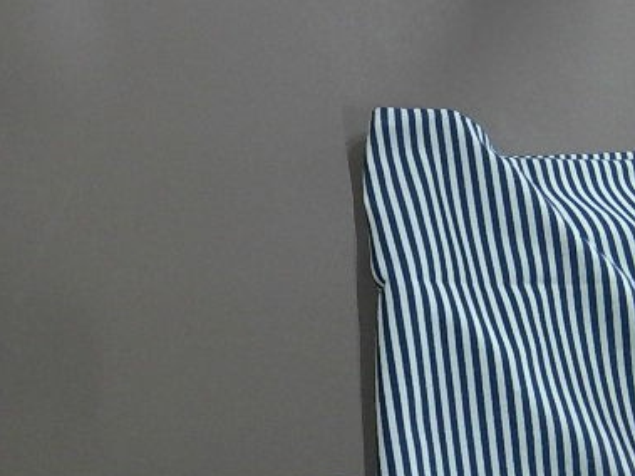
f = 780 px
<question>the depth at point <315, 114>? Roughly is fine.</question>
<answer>38 cm</answer>
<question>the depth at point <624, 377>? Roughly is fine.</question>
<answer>36 cm</answer>
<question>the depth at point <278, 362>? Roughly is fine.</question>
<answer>33 cm</answer>
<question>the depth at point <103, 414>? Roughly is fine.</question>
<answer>31 cm</answer>
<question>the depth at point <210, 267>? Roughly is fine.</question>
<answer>34 cm</answer>
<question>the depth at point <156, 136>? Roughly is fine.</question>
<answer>36 cm</answer>
